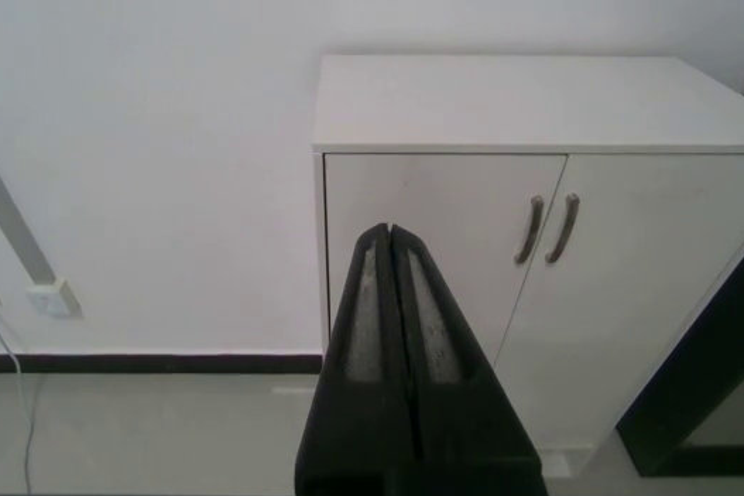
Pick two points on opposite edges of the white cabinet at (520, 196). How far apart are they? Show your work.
Real size: about 59.7 cm
Edge pixels: (323, 61), (694, 316)
Size in the image = sqrt((694 - 323)^2 + (316 - 61)^2) = 450 px
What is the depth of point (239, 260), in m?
0.902
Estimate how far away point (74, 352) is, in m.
1.074
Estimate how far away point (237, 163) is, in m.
0.763
